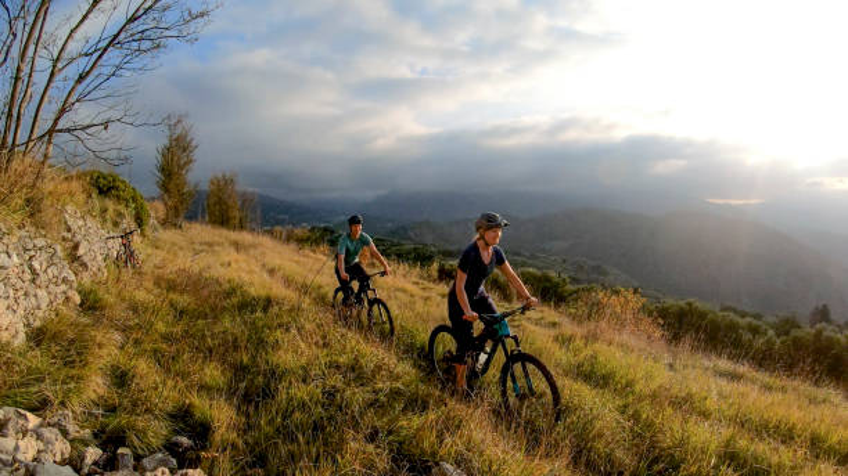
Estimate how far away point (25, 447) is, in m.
2.984
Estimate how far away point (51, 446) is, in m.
3.200
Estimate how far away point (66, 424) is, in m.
3.484
